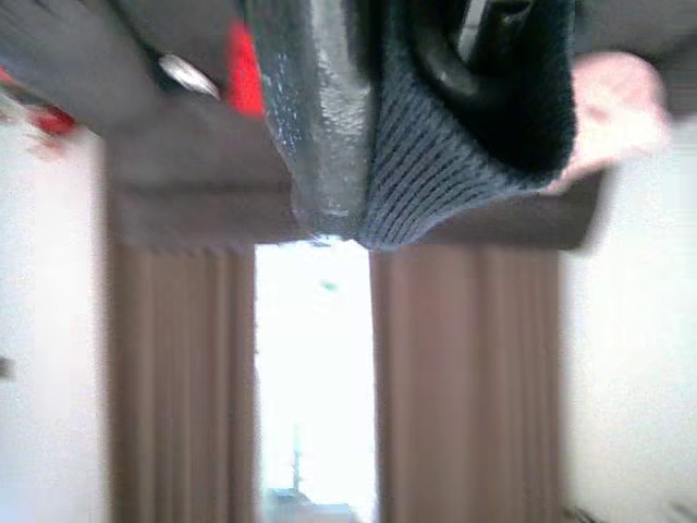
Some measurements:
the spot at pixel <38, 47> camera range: 852 millimetres
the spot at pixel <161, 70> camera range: 1091 millimetres
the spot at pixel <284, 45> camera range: 87 millimetres
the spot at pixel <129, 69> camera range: 972 millimetres
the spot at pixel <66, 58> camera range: 882 millimetres
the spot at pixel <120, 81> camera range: 979 millimetres
